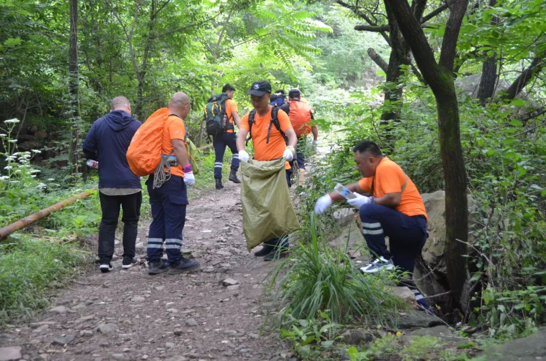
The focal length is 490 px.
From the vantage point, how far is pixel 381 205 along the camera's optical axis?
4.63 metres

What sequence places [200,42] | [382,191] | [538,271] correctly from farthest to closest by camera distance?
[200,42] > [382,191] > [538,271]

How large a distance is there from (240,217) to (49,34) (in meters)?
5.56

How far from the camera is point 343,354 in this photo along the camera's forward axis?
316 cm

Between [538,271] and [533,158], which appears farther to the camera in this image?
[533,158]

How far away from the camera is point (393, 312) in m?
3.76

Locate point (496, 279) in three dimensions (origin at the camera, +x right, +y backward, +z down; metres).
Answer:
(1.79, -3.97, 0.80)

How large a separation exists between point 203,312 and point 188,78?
7935 millimetres

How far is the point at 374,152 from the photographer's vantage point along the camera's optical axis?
15.4 ft

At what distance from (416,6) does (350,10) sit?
198 inches

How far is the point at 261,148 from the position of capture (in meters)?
6.25

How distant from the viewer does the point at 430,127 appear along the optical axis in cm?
674

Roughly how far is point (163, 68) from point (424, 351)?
413 inches

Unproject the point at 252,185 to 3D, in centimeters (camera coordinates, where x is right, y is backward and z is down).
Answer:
(-24, -576, 6)

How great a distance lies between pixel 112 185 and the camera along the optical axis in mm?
5824

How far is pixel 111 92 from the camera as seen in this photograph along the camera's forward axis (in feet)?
34.7

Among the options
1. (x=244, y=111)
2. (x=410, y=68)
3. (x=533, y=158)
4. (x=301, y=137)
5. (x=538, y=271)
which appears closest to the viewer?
(x=538, y=271)

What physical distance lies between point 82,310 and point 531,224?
4017mm

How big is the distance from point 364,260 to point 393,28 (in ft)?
12.0

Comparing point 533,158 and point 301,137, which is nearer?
point 533,158

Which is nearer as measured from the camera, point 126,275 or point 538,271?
point 538,271

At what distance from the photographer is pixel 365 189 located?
16.5 ft

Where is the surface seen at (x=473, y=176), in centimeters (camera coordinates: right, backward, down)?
(234, -576, -5)
